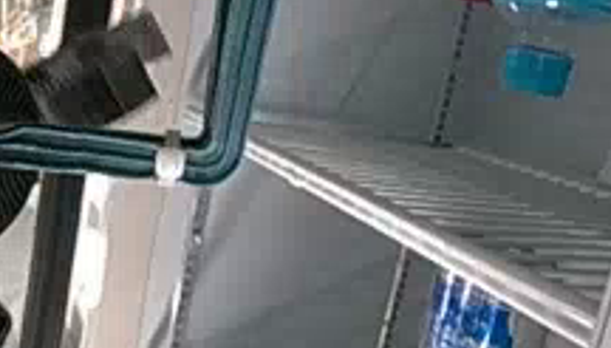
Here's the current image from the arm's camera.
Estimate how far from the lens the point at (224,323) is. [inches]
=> 26.1
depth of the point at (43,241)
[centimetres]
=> 57.7
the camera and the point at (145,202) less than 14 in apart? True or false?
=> False
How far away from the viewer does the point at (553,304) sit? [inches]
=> 8.7
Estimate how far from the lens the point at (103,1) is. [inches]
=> 22.3
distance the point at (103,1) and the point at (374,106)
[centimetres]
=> 31.1
